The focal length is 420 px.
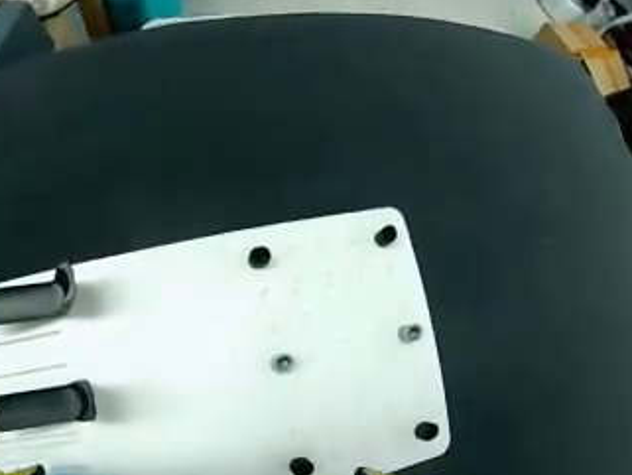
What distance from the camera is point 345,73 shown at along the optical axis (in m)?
0.31

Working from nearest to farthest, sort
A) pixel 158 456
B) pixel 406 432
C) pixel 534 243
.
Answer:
pixel 158 456, pixel 406 432, pixel 534 243

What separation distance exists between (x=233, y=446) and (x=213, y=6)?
1.44m

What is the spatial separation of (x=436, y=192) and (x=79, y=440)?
282mm

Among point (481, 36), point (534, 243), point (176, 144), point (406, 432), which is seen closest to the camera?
point (406, 432)

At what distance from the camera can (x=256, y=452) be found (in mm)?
204

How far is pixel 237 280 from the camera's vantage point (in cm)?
23.0

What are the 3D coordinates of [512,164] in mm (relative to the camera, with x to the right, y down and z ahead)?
(170, -68, 325)

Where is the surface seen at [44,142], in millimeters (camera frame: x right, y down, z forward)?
(-179, -75, 238)

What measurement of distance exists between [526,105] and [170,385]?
0.39 meters

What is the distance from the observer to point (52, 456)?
173 mm

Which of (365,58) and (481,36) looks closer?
(365,58)

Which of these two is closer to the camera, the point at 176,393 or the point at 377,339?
the point at 176,393

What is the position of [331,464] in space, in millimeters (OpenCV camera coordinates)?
(15, 126, 212)

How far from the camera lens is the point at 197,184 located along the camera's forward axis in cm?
25.1

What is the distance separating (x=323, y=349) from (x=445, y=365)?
0.09 m

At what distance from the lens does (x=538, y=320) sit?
0.939ft

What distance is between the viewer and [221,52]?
0.957ft

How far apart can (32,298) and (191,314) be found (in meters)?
0.09

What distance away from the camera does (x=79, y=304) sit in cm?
20.4

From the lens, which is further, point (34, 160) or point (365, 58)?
point (365, 58)

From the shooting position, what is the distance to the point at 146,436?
0.628 feet

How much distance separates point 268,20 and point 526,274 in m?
0.28
